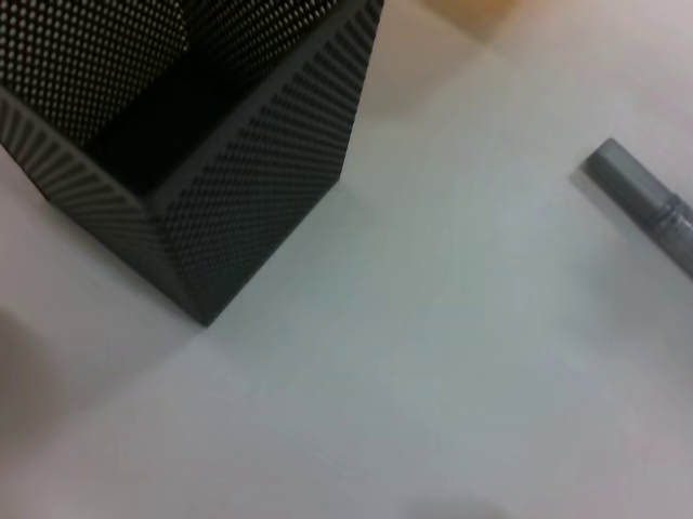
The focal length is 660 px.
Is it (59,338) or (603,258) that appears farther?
(603,258)

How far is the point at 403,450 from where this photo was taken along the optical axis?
21.3cm

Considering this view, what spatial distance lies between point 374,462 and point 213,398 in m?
0.055

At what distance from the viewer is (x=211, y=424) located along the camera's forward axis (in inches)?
8.23

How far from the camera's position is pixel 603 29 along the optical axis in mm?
271

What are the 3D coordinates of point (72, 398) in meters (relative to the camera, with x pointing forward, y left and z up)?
(0.207, 0.083, -0.043)

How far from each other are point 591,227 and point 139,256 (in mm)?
161

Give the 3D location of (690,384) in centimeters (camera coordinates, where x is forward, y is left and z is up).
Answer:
(22.9, -12.1, -4.2)

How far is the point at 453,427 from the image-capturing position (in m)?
0.216

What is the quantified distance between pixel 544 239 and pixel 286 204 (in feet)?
0.332

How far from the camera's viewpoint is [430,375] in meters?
0.221

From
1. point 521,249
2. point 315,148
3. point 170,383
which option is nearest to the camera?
point 315,148

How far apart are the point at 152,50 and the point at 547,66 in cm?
15.1

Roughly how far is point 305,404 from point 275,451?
0.056 feet

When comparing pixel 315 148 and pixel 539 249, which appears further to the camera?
pixel 539 249

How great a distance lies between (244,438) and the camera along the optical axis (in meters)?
0.209

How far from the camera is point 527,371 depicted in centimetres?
22.5

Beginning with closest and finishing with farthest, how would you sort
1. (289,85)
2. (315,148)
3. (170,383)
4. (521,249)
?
(289,85) → (315,148) → (170,383) → (521,249)

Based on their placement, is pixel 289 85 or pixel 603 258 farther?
pixel 603 258

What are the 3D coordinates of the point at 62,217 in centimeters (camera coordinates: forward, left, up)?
(22.5, 9.4, 1.5)

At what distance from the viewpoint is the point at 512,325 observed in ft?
0.751

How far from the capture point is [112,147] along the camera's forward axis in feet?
0.747

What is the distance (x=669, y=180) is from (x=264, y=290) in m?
0.159
